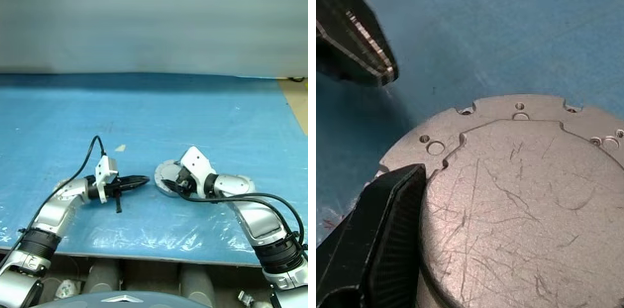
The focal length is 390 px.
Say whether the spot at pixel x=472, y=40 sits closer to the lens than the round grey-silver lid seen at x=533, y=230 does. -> no
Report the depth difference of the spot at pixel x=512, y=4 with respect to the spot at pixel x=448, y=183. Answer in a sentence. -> That's about 102 millimeters.
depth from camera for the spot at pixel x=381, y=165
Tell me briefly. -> Depth: 108 millimeters.
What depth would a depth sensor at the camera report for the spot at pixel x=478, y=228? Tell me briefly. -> Around 87 millimeters.
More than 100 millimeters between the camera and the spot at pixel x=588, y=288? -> no
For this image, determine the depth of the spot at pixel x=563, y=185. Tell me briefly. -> Around 92 millimeters.
